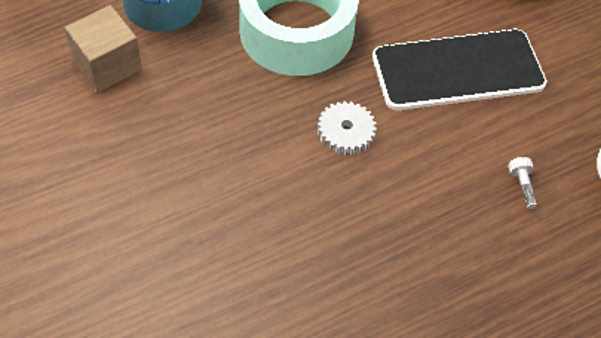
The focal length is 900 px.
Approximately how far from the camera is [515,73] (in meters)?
0.819

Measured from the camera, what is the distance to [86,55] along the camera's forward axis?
76.1 centimetres

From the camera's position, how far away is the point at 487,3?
873 mm

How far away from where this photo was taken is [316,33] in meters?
0.783

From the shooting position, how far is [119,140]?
77.3 cm

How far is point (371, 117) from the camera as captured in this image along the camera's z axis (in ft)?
2.575

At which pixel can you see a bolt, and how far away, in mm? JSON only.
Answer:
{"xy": [523, 172], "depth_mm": 758}

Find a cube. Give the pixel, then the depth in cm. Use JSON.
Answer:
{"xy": [104, 48], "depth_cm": 76.6}

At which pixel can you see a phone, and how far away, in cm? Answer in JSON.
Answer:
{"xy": [457, 70], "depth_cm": 81.8}
